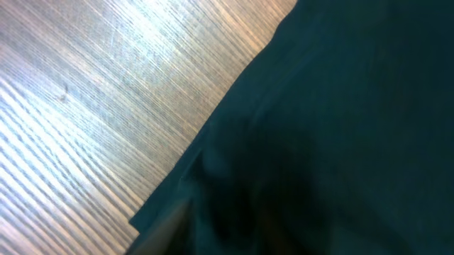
In image terms, is the garment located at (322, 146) left of the end effector?
A. No B. Yes
A.

how far till the fingertips are even with the garment
A. 44 millimeters B. 69 millimeters
B.

